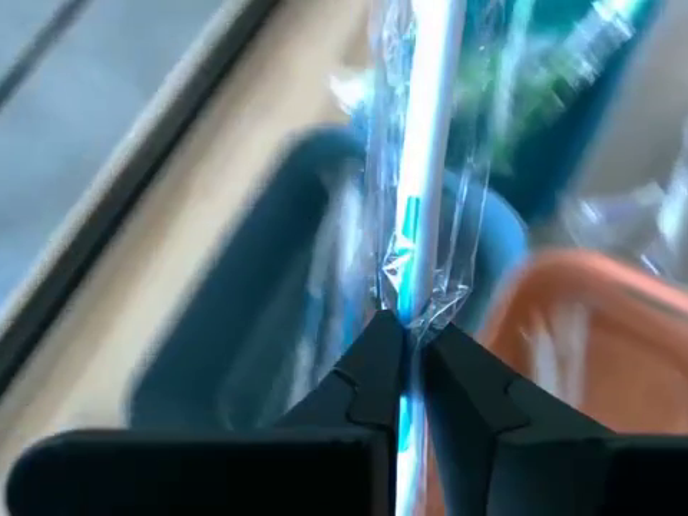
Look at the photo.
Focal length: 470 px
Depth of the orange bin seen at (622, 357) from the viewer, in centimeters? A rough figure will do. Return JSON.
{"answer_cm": 27}
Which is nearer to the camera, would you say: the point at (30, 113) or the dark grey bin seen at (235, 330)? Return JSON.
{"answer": "dark grey bin seen at (235, 330)"}
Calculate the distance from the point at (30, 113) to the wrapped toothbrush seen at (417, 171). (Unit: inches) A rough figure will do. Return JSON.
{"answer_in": 69}
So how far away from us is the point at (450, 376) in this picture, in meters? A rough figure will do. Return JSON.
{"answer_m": 0.07}
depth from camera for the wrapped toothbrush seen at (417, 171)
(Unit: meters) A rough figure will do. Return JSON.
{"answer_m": 0.09}
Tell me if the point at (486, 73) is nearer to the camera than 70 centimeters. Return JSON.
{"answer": true}
